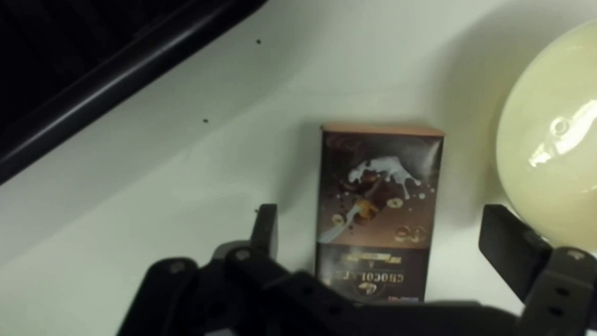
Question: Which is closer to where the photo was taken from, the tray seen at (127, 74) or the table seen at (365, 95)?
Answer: The tray

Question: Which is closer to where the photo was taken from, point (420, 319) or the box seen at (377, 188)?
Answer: Point (420, 319)

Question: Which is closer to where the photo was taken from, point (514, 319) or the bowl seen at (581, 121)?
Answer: Point (514, 319)

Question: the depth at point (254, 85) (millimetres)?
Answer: 161 millimetres

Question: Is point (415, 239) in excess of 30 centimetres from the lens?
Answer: No

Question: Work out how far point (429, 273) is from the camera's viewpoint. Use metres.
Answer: 0.178 metres

